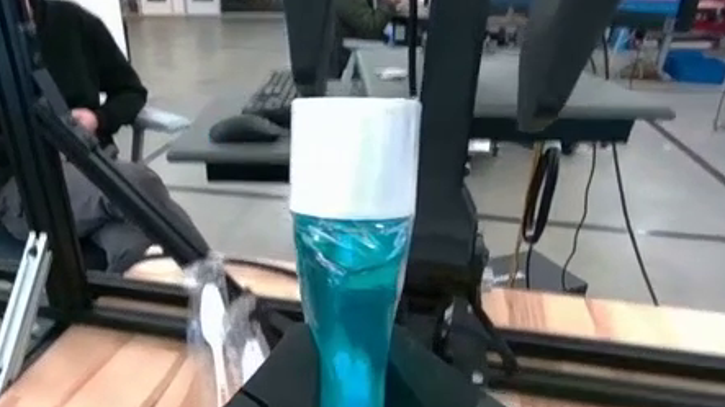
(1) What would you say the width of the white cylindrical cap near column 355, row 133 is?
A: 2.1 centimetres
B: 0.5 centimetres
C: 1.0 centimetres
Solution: A: 2.1 centimetres
